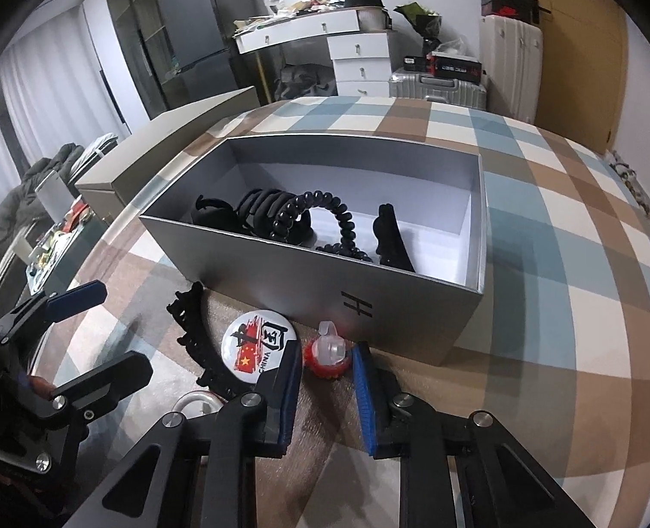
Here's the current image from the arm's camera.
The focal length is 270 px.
The range from the camera to pixel <469, 99> is 90 centimeters.
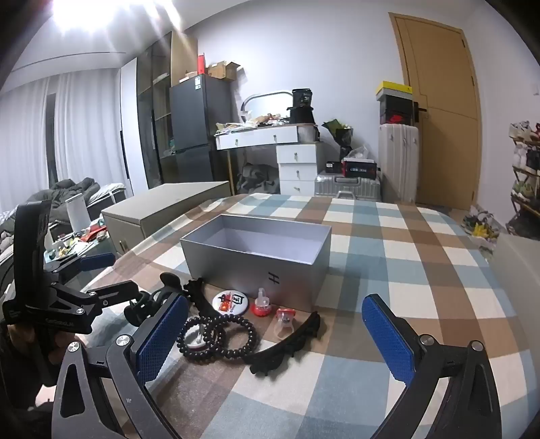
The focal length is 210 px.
The range from the camera to pixel <231, 143> is 177 centimeters.
